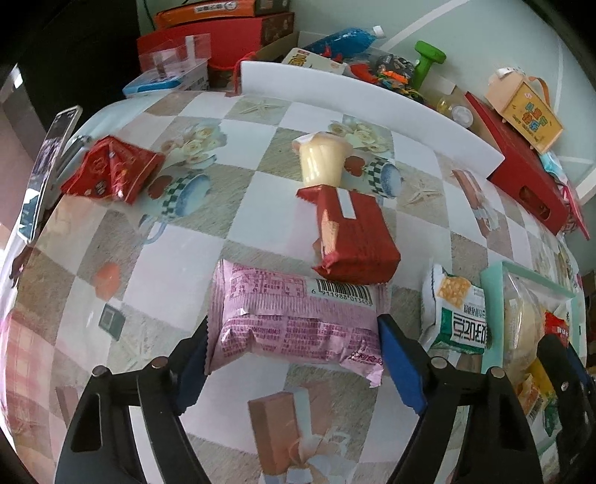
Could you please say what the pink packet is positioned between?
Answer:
The two black gripper fingers
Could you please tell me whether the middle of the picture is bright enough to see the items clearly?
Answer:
Yes, the middle of the picture is well lit and the items there are easy to see.
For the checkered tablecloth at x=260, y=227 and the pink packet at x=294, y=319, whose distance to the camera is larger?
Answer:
the checkered tablecloth
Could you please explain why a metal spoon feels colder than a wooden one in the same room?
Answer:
Metal conducts heat away from your hand faster than wood does, so it feels colder.
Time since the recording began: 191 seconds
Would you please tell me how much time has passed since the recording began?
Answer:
It has been 191 seconds since the recording began.
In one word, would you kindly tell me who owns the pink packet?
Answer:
Unknown
